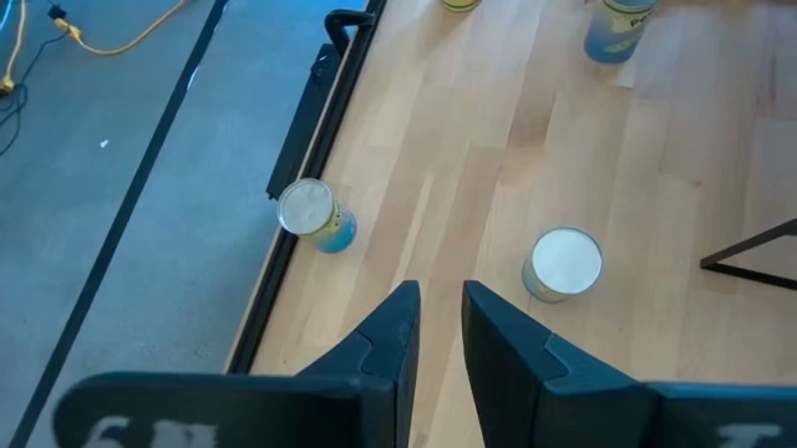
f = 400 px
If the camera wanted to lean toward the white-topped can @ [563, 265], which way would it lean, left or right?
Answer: Right
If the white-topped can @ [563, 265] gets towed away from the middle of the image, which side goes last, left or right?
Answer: Left
